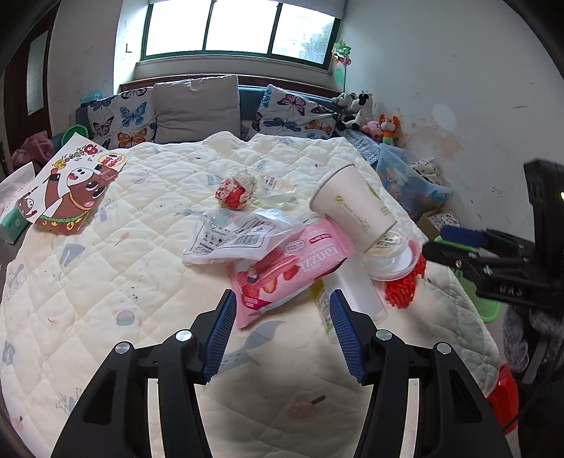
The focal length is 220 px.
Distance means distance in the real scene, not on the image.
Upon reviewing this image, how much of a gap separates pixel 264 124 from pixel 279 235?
1418mm

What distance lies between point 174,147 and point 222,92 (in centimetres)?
105.7

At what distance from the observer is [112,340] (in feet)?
0.49

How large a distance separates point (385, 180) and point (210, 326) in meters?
1.23

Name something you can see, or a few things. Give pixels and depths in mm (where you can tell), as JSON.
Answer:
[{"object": "clear plastic bag", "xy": [240, 240]}, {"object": "cartoon cardboard box", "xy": [71, 190]}, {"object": "white carton", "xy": [356, 296], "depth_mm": 198}, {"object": "cream quilt", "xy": [106, 282], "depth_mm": 192}, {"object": "clear plastic tub", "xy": [391, 261]}, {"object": "pink snack wrapper", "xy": [282, 271], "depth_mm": 196}]

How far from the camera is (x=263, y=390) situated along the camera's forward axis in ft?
0.51

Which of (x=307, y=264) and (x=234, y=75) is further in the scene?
(x=234, y=75)

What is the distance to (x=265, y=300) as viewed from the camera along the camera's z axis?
0.19 meters

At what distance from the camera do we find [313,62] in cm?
180.9

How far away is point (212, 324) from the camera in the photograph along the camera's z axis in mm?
85

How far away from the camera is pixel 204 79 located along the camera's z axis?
43.65 inches

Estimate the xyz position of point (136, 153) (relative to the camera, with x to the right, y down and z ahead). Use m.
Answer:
(-0.342, -0.205, 0.401)

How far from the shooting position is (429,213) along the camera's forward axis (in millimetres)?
899

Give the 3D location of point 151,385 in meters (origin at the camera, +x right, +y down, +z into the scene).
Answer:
(-0.114, 0.128, 0.133)

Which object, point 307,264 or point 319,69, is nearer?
point 307,264

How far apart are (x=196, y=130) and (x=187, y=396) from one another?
150.9cm

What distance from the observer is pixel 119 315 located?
0.17 metres
